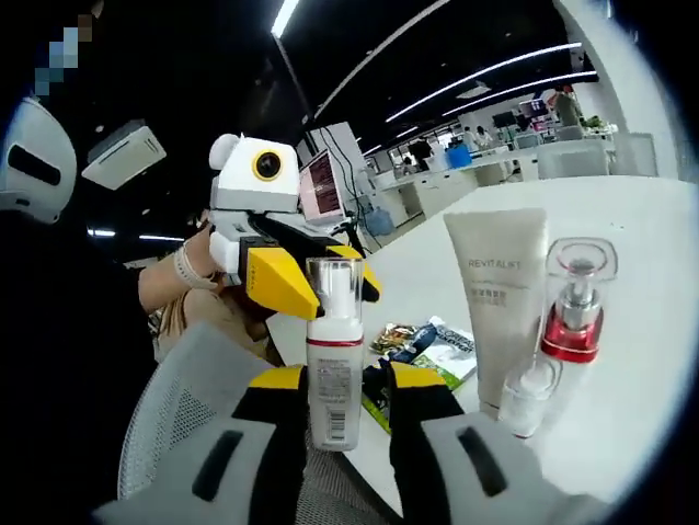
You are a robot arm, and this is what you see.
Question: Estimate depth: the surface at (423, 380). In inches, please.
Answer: 3.2 inches

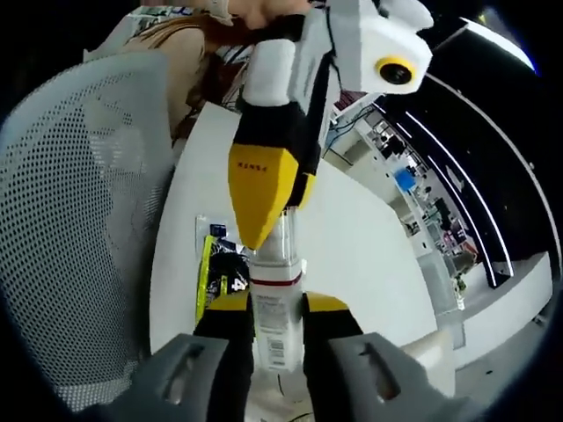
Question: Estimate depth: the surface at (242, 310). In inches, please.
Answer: 3.3 inches

